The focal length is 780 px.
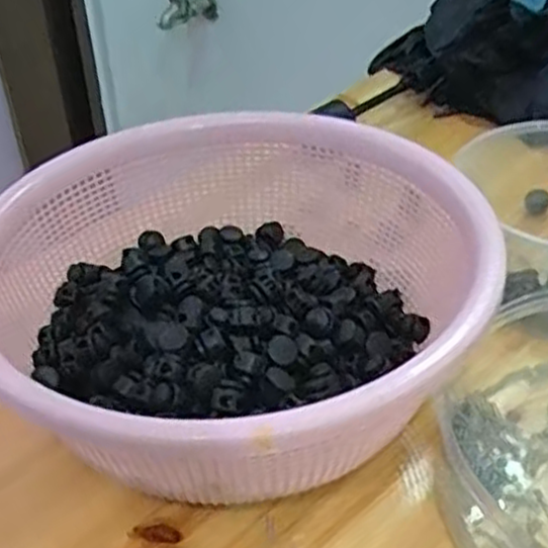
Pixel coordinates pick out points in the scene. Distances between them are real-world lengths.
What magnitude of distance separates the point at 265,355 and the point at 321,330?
4.7cm

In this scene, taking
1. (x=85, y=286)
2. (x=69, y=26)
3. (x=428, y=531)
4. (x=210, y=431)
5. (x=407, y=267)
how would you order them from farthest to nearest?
(x=69, y=26)
(x=407, y=267)
(x=85, y=286)
(x=428, y=531)
(x=210, y=431)

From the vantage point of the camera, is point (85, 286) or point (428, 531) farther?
point (85, 286)

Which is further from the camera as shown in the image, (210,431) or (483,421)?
(483,421)

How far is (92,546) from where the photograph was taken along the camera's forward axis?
0.382m

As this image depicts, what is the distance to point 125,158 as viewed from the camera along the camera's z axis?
50.5 cm

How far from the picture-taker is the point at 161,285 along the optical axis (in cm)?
46.0

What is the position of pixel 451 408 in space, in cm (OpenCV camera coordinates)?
(9.9, 7.5, 43.8)

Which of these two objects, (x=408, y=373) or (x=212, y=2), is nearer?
(x=408, y=373)

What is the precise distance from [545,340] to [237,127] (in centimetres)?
23.6

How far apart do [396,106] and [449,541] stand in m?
0.469

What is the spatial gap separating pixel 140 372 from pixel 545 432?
219 mm

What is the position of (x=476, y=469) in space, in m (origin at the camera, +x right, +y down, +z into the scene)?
(0.104, 0.101, 0.405)

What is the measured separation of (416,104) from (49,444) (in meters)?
0.479

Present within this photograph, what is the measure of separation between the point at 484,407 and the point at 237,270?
168mm

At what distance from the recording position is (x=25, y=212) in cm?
46.3

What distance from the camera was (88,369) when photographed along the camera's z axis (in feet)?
1.382

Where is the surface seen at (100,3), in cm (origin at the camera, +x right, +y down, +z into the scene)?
(-40.9, -63.7, 182.1)

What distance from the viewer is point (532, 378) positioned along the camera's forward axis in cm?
46.0

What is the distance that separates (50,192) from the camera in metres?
0.487

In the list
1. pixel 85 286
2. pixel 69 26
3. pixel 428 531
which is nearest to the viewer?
pixel 428 531

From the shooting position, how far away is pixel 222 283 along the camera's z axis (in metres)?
0.472

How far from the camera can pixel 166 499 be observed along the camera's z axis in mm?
399
